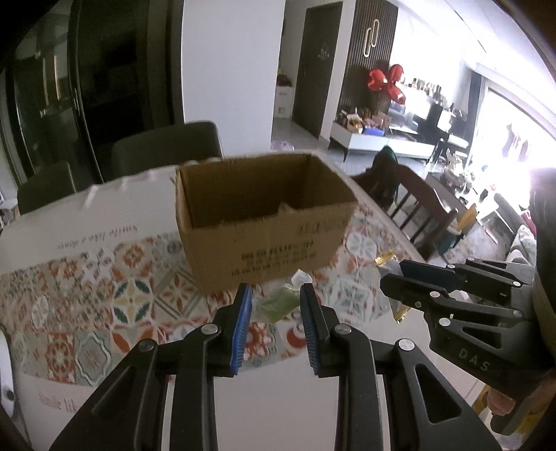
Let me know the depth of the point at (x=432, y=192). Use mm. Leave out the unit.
504
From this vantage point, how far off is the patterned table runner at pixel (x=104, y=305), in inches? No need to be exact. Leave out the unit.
11
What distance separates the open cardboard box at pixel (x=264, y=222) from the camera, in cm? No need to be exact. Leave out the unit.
23
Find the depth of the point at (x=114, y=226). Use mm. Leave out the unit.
389
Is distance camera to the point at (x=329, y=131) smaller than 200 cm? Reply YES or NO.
NO.
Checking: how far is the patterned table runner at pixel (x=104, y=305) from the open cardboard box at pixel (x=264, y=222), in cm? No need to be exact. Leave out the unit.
32
